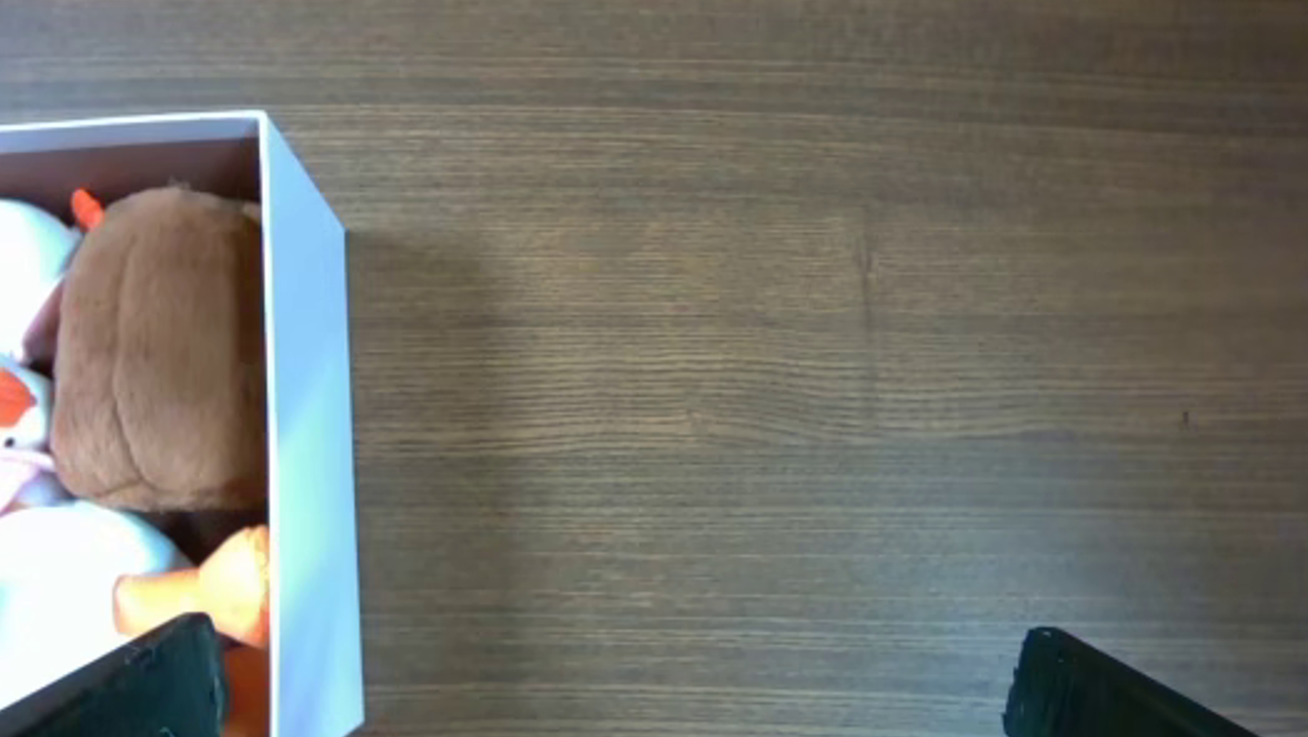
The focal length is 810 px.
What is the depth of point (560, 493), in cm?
31.2
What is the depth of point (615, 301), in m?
0.332
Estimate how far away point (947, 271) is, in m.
0.347
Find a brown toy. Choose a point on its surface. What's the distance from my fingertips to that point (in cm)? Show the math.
Where the fingertips would meet: at (629, 657), depth: about 9.5 cm
Brown toy: at (158, 420), depth: about 23.2 cm
Forward = object depth - fingertip depth = 23.2 - 9.5 = 13.7 cm
Right of the fingertips: about -13.6 cm
Down from the fingertips: about -1.7 cm
Straight-line distance = sqrt(forward^2 + right^2 + down^2) = sqrt(13.7^2 + (-13.6)^2 + (-1.7)^2) = 19.4 cm
